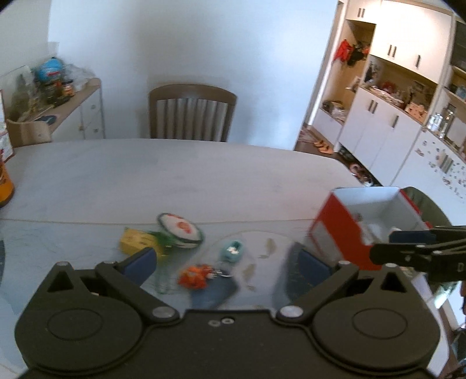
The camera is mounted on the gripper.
lens-to-red box distance = 45.1 centimeters
the orange toy seen at [194, 277]_width = 4.6 centimeters
